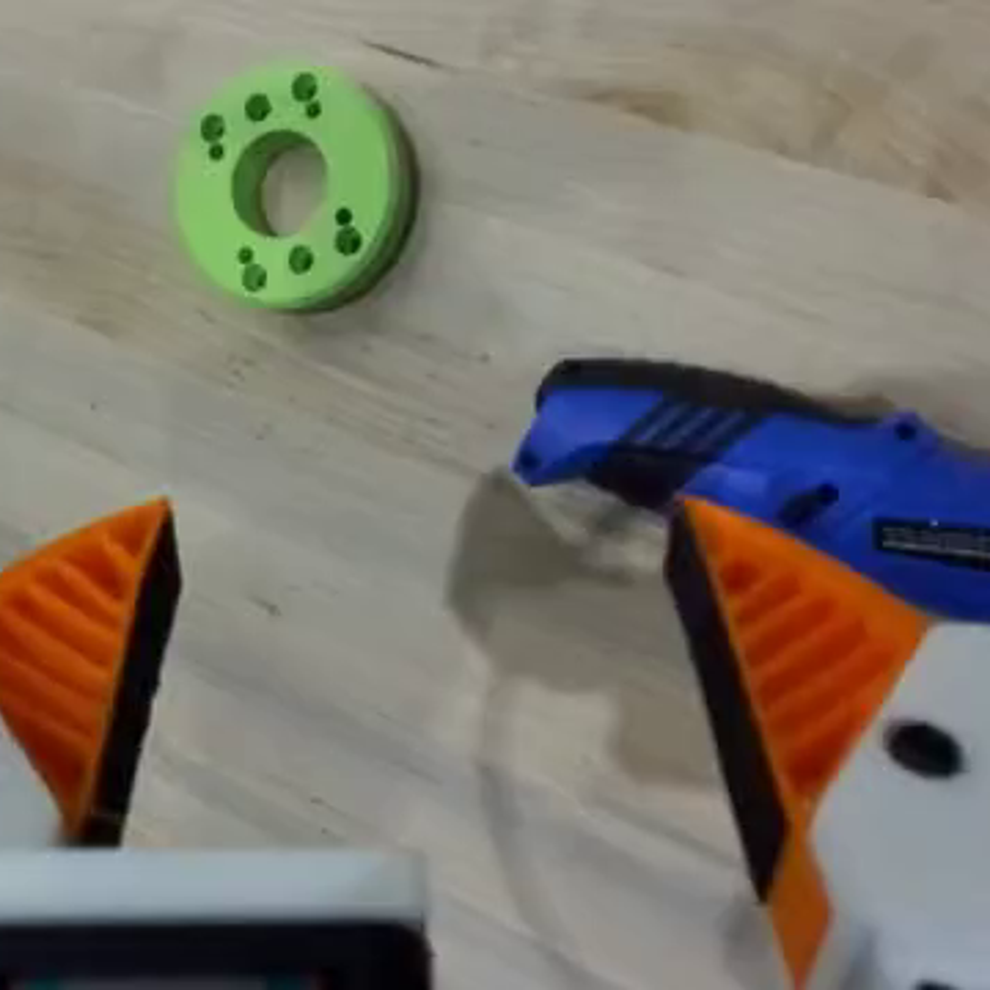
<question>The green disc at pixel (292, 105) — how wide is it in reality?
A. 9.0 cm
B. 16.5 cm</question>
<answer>A</answer>
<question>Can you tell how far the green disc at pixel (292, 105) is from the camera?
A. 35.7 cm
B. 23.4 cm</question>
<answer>A</answer>
